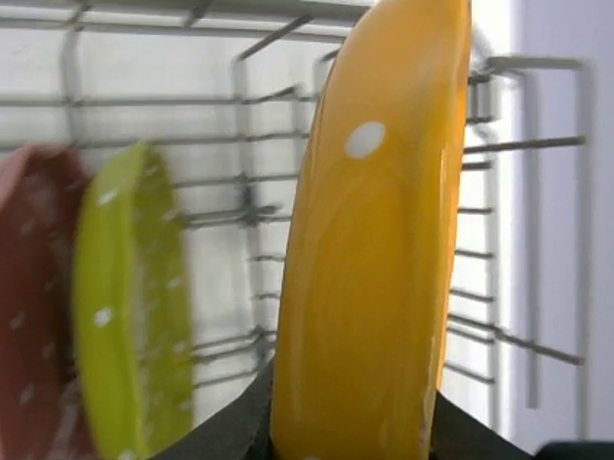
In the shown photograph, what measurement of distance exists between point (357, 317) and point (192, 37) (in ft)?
1.263

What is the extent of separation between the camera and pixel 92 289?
226 mm

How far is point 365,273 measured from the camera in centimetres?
7.8

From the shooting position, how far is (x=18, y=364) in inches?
8.48

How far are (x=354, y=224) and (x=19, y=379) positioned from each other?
18.5 cm

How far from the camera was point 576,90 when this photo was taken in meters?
0.499

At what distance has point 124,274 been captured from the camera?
8.88 inches

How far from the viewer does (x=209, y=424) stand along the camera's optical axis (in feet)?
0.312

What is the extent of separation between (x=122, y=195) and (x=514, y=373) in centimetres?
47.1

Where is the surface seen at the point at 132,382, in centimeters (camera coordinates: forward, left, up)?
(22.3, 6.8, -6.0)

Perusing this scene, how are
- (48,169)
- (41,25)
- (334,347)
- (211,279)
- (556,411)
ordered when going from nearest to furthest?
(334,347), (48,169), (41,25), (211,279), (556,411)

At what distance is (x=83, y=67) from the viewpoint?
39.2cm

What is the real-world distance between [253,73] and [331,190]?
1.242 ft

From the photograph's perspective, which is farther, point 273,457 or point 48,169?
point 48,169

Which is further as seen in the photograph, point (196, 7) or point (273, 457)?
point (196, 7)

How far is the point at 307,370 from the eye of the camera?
7.8 centimetres

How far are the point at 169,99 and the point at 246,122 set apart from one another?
0.058m

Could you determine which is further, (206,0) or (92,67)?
(92,67)

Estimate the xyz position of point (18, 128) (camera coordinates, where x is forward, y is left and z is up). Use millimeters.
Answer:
(378, 182, 63)

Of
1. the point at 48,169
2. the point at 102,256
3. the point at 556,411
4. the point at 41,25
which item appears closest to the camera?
the point at 102,256

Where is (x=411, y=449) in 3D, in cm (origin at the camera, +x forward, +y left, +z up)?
(7.3, -1.4, -2.9)

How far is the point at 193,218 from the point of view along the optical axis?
431mm

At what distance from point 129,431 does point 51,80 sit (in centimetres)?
25.4
